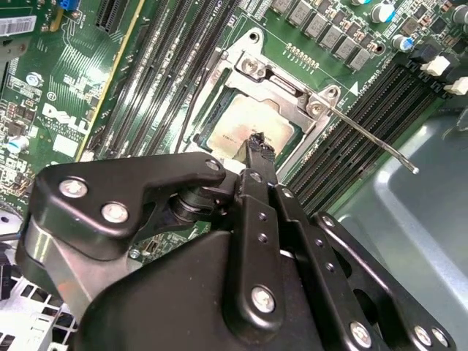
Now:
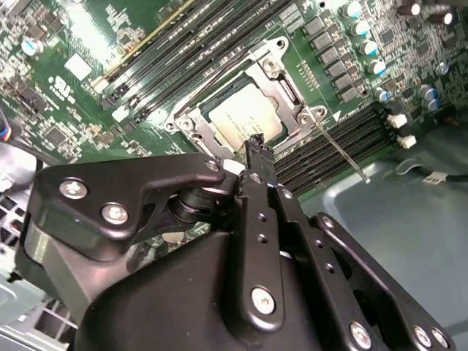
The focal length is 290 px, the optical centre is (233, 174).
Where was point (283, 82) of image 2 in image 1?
[274, 78]
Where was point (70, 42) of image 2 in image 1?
[47, 125]
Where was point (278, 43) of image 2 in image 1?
[251, 37]
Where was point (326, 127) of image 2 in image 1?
[347, 107]
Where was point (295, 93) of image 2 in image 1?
[292, 84]
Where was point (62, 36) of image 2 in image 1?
[38, 123]
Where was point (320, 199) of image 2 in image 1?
[372, 188]
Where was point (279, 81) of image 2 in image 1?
[269, 79]
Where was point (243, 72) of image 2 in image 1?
[224, 85]
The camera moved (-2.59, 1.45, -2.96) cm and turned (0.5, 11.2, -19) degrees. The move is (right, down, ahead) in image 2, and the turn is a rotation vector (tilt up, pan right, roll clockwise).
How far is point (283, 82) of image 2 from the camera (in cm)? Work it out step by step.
In image 1: (274, 78)
Lens distortion: small
With the camera's turn undone = (274, 78) rotated by (-0.5, -11.2, 19) degrees = (246, 91)
Disparity in x = 246 − 283 = -37 px
Pixels from centre = 246 − 233 = 13 px
Depth = (focal length × move right − pixels from centre × move ahead) / disparity = (290 × (-2.59) − 13 × (-2.96)) / (-37) = (-751.1 − (-38.48)) / (-37) = -712.62 / (-37) = 19.3 cm
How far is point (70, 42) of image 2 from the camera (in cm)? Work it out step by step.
In image 1: (47, 125)
Lens distortion: small
With the camera's turn undone = (47, 125) rotated by (-0.5, -11.2, 19) degrees = (-12, 43)
Disparity in x = -12 − 70 = -82 px
Pixels from centre = -12 − 233 = -245 px
Depth = (focal length × move right − pixels from centre × move ahead) / disparity = (290 × (-2.59) − (-245) × (-2.96)) / (-82) = (-751.1 − 725.2) / (-82) = -1476.3 / (-82) = 18.0 cm
